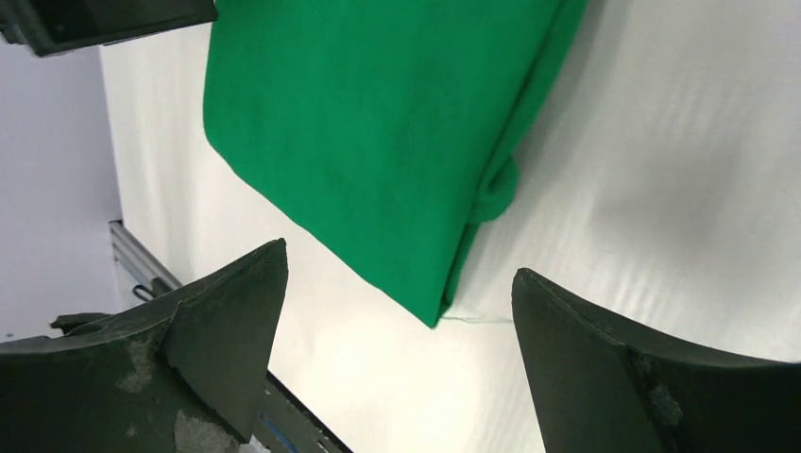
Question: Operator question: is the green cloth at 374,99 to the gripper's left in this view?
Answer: yep

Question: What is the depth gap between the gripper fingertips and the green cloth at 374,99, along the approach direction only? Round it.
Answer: 0.12 metres

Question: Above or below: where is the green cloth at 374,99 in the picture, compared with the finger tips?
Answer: above

